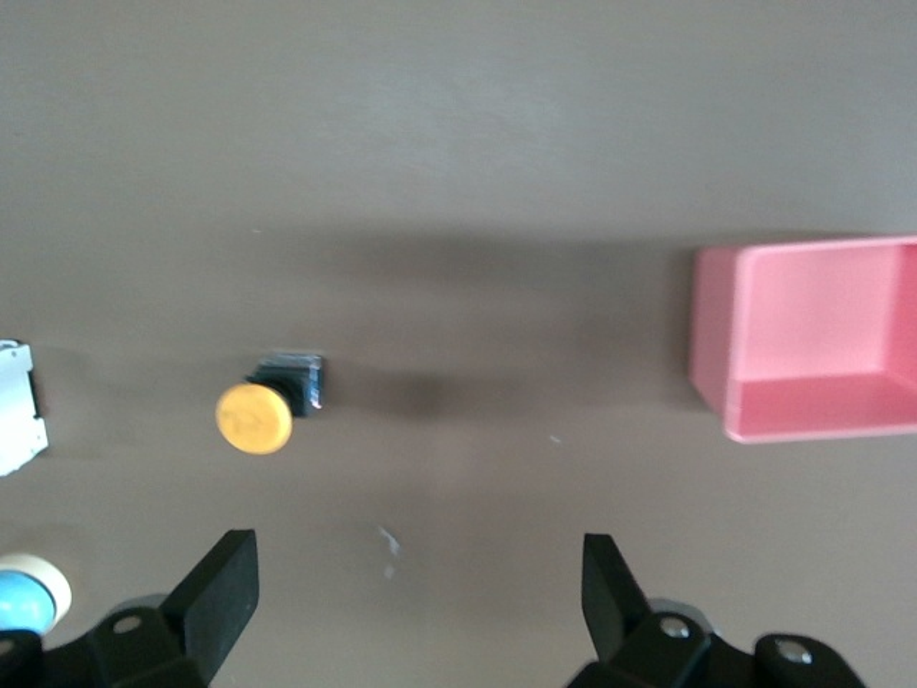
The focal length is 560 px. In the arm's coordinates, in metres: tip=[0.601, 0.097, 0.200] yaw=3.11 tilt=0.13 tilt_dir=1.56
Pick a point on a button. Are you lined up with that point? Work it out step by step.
Button: at (257, 416)
Where the gripper would land: (441, 358)
Gap right in the image ≈ -0.096 m
Gap up in the image ≈ -0.009 m
Image right, in the arm's axes = (cos(yaw), sin(yaw)) = (cos(3.11), sin(3.11)) = (-1.000, 0.032)
Image up, in the arm's axes = (-sin(yaw), cos(yaw)) = (-0.032, -1.000)
Move = gap right * image right + gap up * image up = -0.096 * (-1.000, 0.032) + (-0.009) * (-0.032, -1.000) = (0.096, 0.006) m
New position = tip + move = (0.601, 0.097) + (0.096, 0.006) = (0.697, 0.103) m
Length of the move = sqrt(0.096^2 + 0.006^2) = 0.096 m
Lined up (within 0.02 m)? 0.096 >= 0.02, so no
